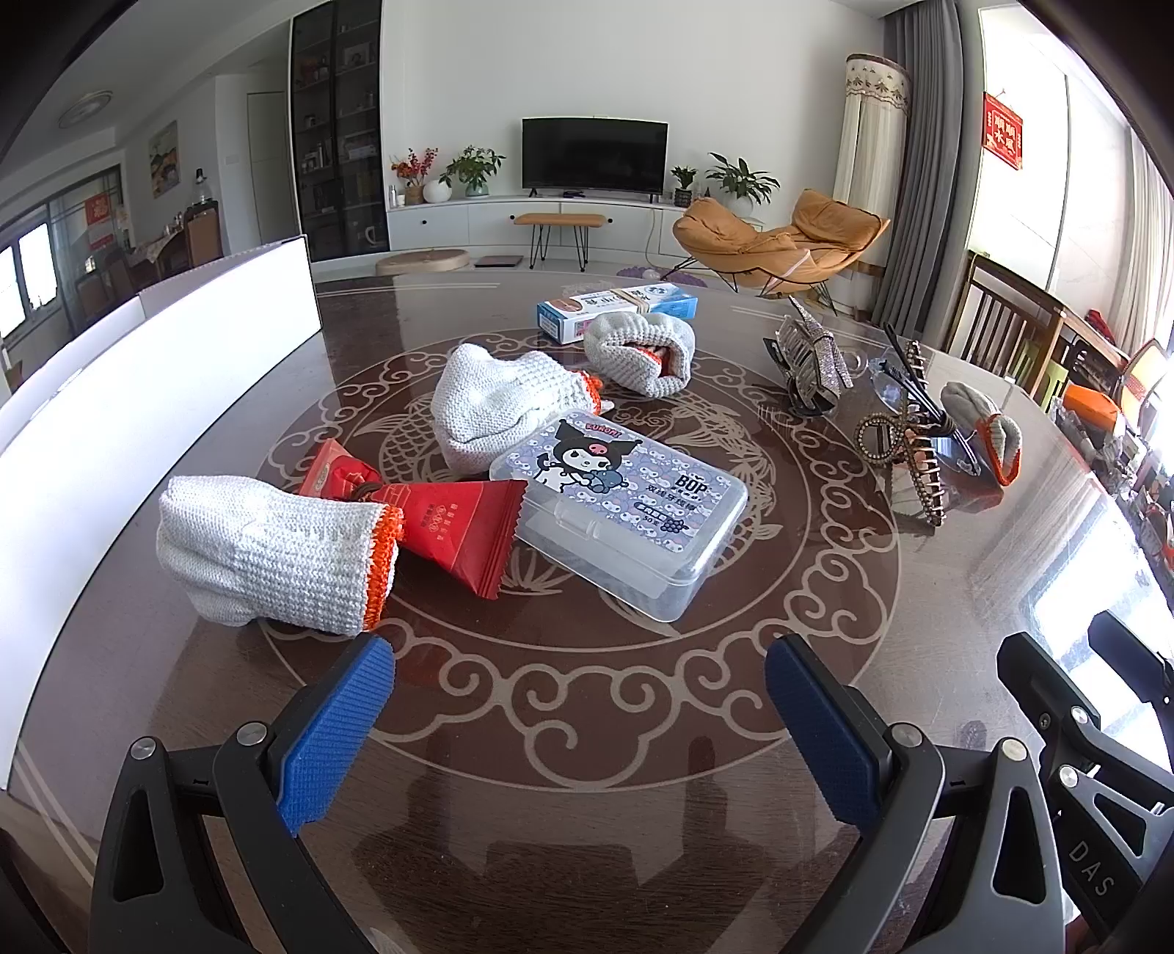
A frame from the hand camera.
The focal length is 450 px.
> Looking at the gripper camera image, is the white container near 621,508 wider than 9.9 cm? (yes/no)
No.
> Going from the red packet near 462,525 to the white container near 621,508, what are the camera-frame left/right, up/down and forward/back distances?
5.5 cm to the right, then 0.6 cm up, then 0.4 cm forward.
